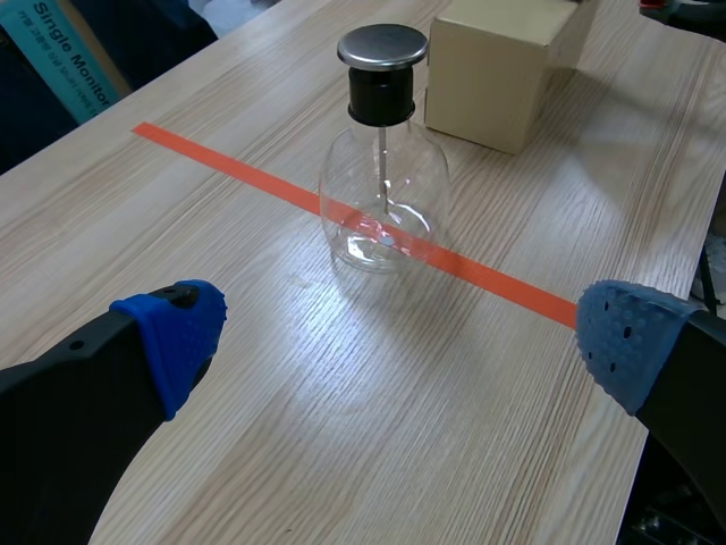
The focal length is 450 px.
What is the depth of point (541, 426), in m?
0.26
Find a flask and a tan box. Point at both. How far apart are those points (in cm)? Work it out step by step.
Flask: pixel (383, 176), depth: about 27.7 cm
Tan box: pixel (500, 51), depth: about 34.7 cm
Gap across the image: about 14.9 cm
Depth gap = 34.7 - 27.7 = 7.0 cm
Straight-line distance = sqrt(gap across the image^2 + depth gap^2) = sqrt(14.9^2 + 7.0^2) = 16.5 cm
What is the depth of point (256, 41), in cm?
56.4
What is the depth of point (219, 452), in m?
0.27
